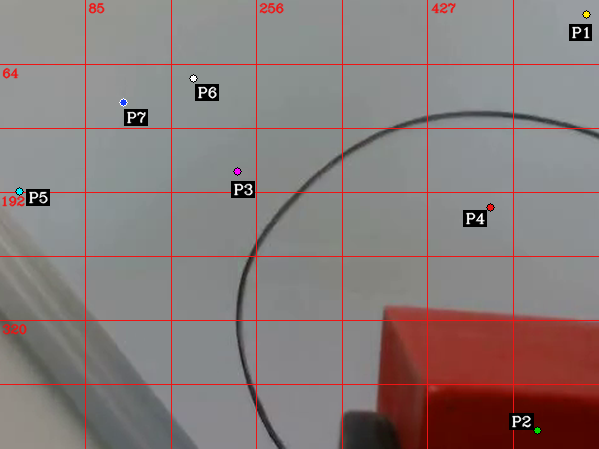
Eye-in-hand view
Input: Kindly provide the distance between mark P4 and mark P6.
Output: Roughly 3.3 inches
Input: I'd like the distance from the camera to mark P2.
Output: Roughly 3.9 inches
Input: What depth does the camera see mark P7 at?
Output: Roughly 7.9 inches
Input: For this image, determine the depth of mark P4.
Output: Roughly 8.0 inches
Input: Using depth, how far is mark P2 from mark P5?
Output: Roughly 5.7 inches
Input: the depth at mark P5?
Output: Roughly 7.7 inches
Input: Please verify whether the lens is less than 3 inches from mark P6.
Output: No
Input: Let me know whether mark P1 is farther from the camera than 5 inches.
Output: Yes
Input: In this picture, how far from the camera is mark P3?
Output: Roughly 7.9 inches
